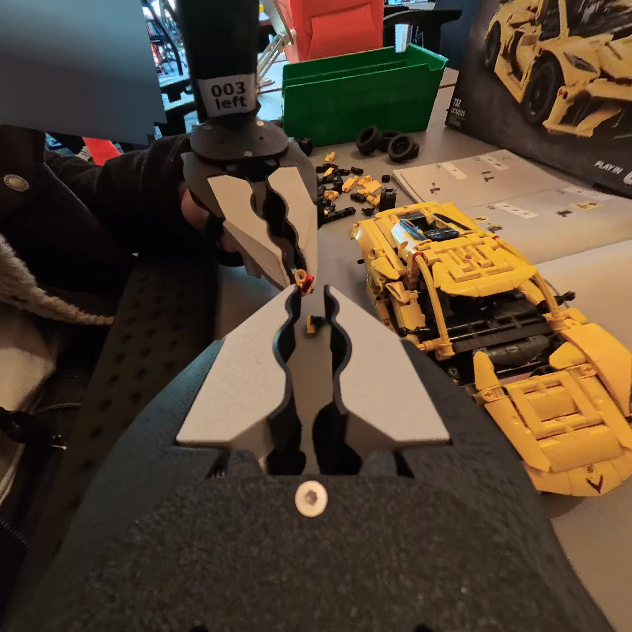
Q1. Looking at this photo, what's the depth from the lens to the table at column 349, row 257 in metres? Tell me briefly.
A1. I'd say 0.317 m.

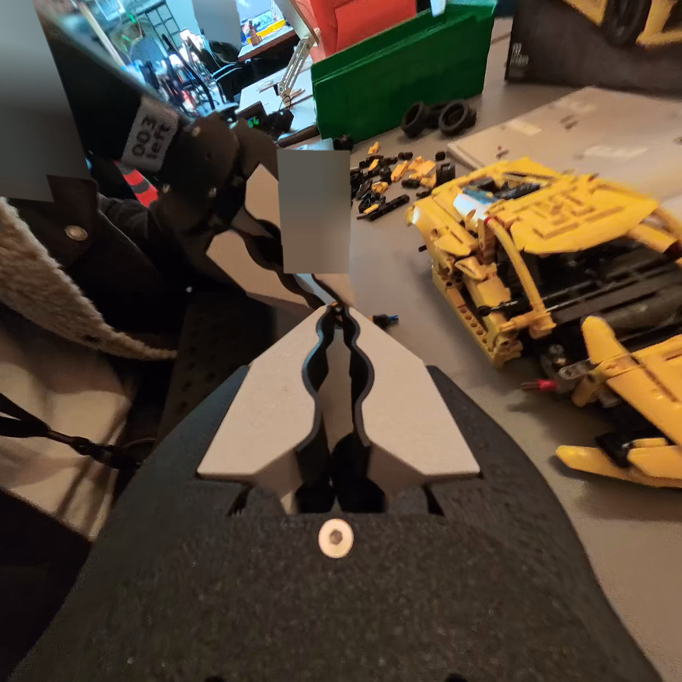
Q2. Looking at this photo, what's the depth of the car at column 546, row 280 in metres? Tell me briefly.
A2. I'd say 0.177 m.

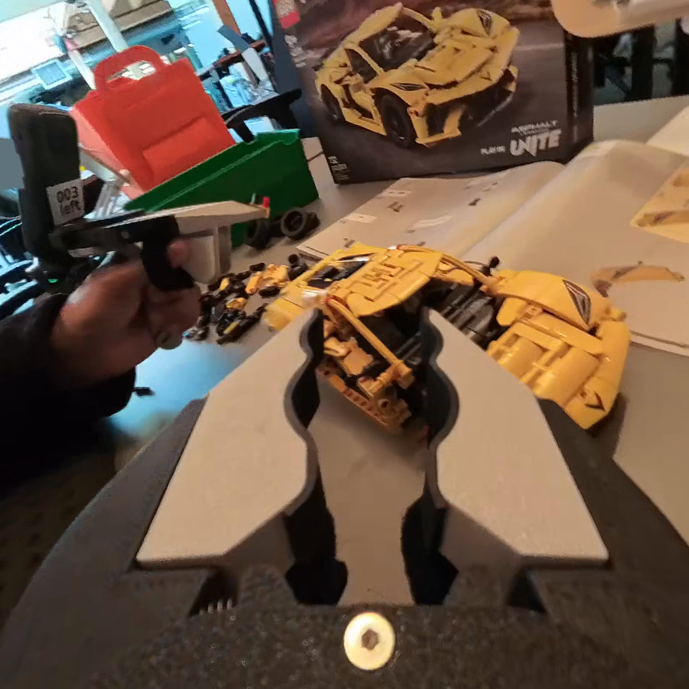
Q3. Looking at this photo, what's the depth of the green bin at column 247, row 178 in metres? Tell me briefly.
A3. I'd say 0.630 m.

